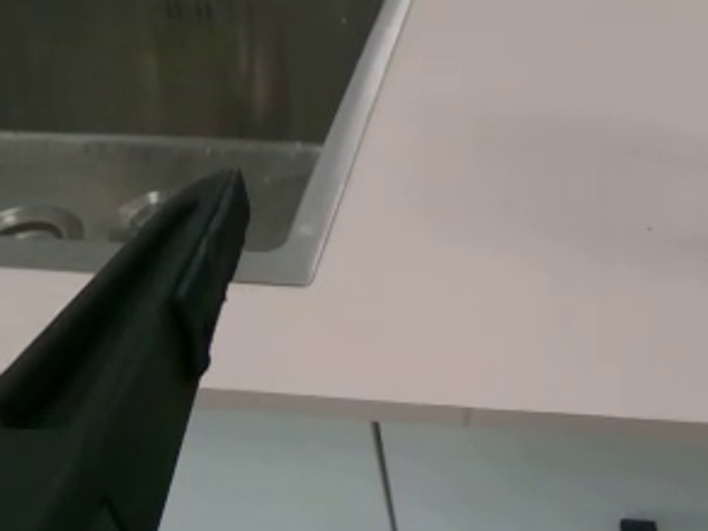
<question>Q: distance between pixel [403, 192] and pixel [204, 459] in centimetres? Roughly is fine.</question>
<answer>approx 18 cm</answer>
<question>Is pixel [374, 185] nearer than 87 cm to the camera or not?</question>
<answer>yes</answer>
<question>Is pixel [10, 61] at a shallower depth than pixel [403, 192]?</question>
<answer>no</answer>
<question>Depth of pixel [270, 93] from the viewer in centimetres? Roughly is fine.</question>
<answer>It's roughly 74 cm from the lens.</answer>
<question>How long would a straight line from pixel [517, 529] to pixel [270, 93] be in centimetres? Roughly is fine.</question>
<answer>Roughly 46 cm in a straight line.</answer>
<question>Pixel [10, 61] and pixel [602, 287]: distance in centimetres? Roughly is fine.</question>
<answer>approx 63 cm</answer>
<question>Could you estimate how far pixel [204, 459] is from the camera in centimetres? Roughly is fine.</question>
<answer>45 cm or so.</answer>
